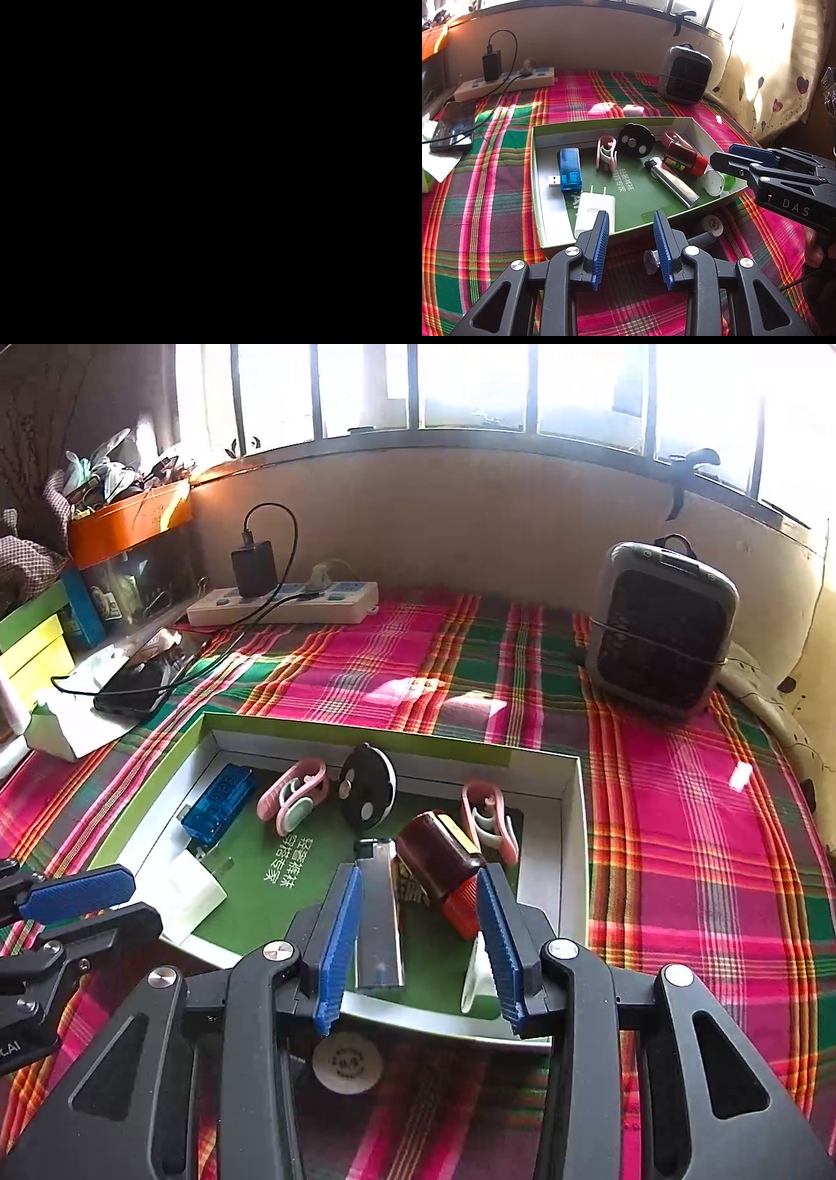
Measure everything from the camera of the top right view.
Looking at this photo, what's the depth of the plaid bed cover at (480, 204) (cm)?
14.5 cm
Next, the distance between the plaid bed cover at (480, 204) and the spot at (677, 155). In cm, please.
23.5 cm
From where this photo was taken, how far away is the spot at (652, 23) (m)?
0.402 m
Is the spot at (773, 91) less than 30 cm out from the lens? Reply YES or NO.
NO
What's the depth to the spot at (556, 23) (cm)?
33.9 cm
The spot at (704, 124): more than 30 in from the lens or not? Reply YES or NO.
NO
